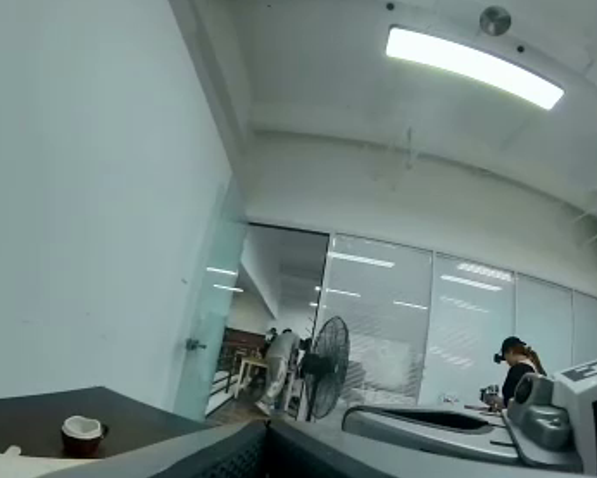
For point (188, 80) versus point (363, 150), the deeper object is point (363, 150).
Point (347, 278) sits 2.81 metres from the camera.
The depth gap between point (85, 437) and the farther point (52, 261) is 0.30 metres.
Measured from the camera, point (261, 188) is 3.20 metres away.
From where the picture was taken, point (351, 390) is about 2.38 metres away.
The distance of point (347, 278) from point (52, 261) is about 2.58 metres.
